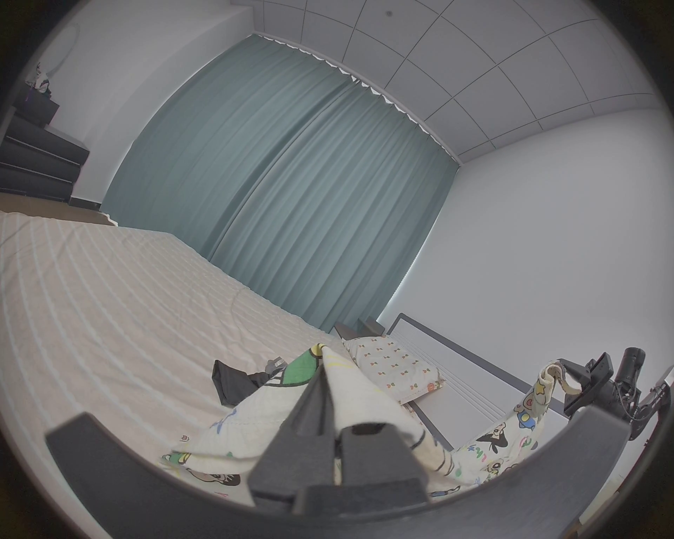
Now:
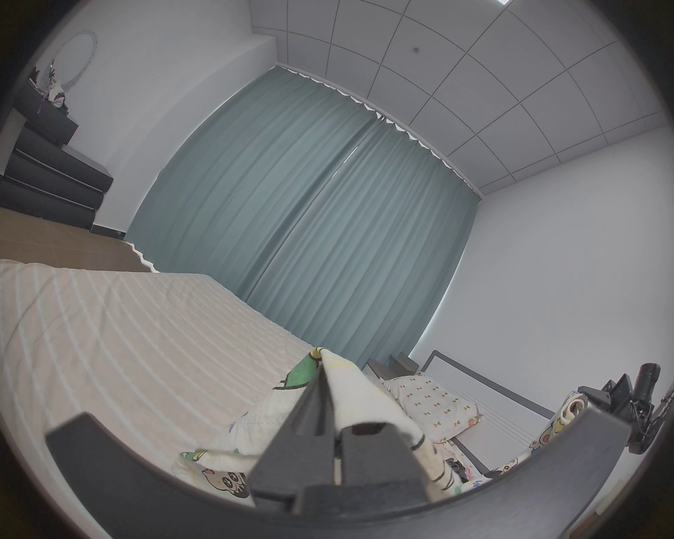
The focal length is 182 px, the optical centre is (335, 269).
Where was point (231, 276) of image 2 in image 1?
[197, 236]
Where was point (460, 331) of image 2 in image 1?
[427, 294]
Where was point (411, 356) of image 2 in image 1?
[379, 320]
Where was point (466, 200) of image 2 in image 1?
[443, 166]
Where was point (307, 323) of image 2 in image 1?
[269, 280]
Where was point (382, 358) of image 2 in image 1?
[350, 321]
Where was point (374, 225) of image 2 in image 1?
[341, 184]
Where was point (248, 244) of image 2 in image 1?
[212, 204]
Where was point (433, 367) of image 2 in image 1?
[398, 329]
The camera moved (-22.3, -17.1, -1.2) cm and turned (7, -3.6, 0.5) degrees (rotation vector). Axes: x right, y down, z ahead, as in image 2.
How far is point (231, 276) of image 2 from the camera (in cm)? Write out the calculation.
In image 1: (197, 236)
Lens distortion: too large to triangulate
Estimated depth ≈ 146.9 cm
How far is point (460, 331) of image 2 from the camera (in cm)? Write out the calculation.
In image 1: (427, 294)
Lens distortion: too large to triangulate
Estimated depth ≈ 133.1 cm
